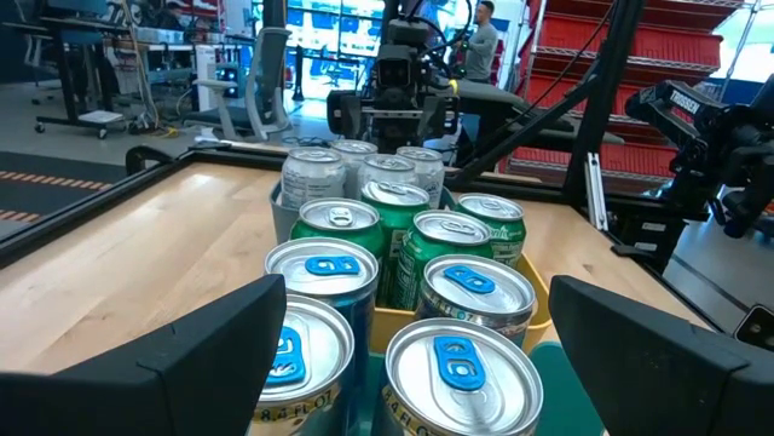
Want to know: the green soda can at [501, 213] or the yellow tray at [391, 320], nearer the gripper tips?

The yellow tray.

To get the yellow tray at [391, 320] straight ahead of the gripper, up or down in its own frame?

Down.

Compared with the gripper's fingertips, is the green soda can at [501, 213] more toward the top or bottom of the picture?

Top.

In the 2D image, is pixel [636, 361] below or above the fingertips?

Below.

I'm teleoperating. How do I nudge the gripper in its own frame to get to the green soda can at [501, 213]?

Right by 79 mm / down by 47 mm / forward by 205 mm.

